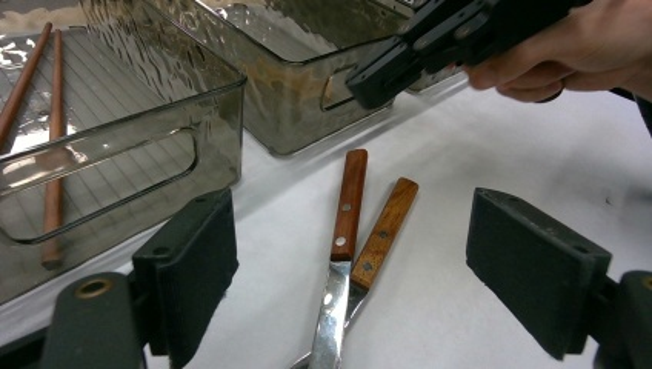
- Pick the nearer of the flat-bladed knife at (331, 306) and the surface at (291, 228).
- the flat-bladed knife at (331, 306)
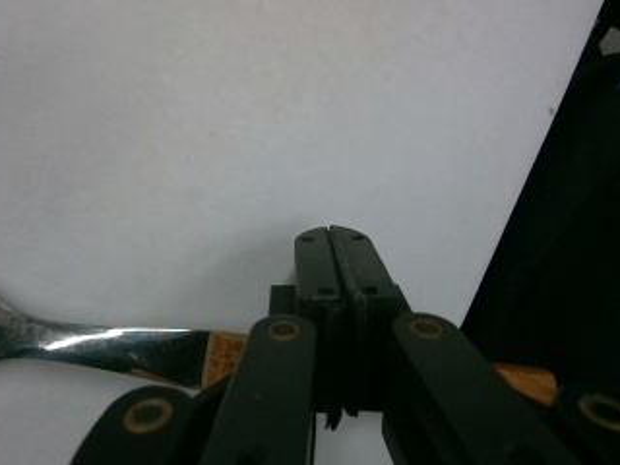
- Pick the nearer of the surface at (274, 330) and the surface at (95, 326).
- the surface at (274, 330)
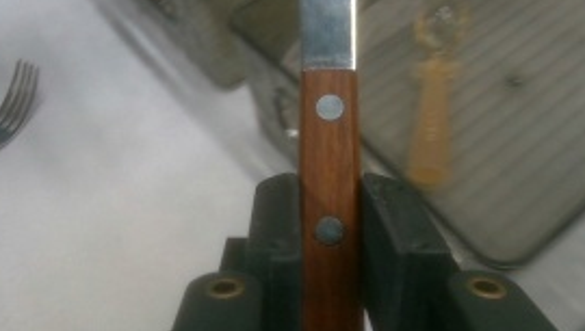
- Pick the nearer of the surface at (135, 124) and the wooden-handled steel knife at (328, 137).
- the wooden-handled steel knife at (328, 137)
